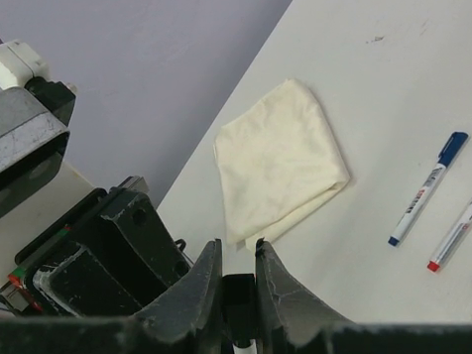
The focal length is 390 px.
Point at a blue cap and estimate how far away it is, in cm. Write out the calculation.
Position in the image: (457, 139)
Opposite edges: (441, 164), (462, 132)
Apparent size = sqrt((462 - 441)**2 + (164 - 132)**2) = 38 px
Actual size ~ 4.0 cm
Depth = focal length * actual size / apparent size = 390 * 4.0 / 38 = 41.1 cm
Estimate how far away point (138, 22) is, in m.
0.675
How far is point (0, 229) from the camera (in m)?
0.149
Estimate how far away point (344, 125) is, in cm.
52.6
